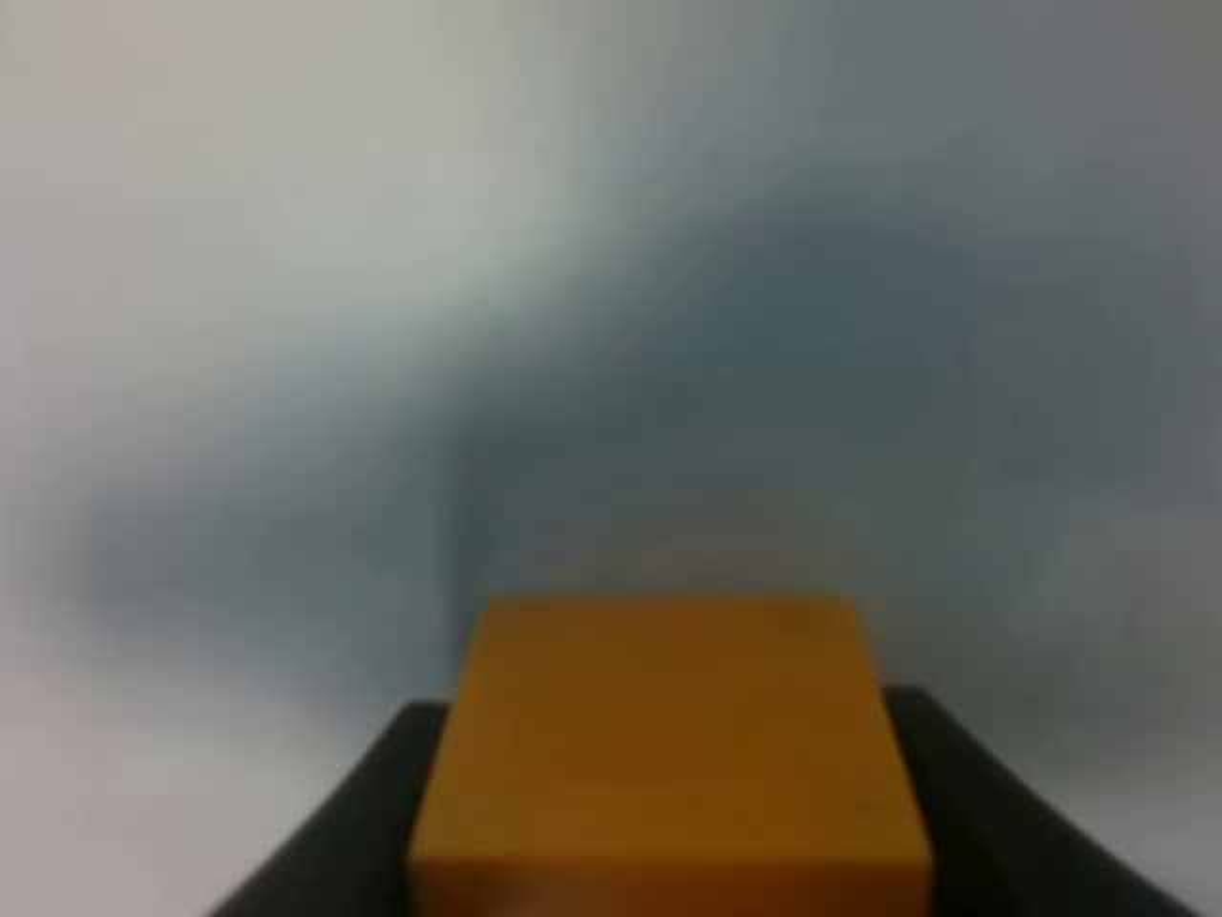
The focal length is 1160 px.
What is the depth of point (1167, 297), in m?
0.110
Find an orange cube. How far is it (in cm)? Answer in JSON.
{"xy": [652, 755], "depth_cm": 10.0}
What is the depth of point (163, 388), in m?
0.119
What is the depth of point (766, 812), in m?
0.094
